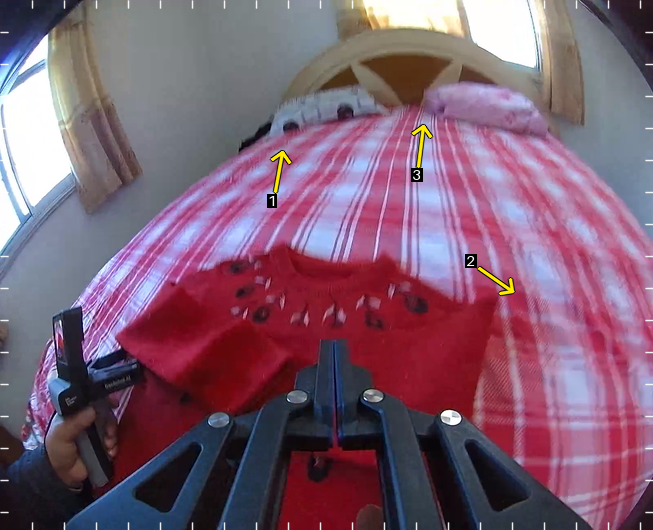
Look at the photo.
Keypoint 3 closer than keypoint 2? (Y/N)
N
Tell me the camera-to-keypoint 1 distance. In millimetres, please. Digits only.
808
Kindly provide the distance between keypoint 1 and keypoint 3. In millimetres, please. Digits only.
544
